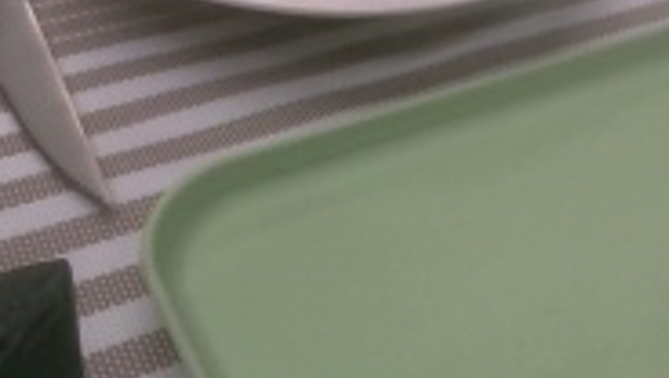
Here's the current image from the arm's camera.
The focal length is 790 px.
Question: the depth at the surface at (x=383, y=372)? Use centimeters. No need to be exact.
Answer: 18 cm

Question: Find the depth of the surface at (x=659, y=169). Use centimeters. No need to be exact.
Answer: 23 cm

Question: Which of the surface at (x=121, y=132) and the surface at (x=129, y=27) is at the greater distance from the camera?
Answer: The surface at (x=129, y=27)

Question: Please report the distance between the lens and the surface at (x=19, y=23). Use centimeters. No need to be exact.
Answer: 28 cm

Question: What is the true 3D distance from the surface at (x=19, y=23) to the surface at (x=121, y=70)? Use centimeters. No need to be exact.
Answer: 4 cm

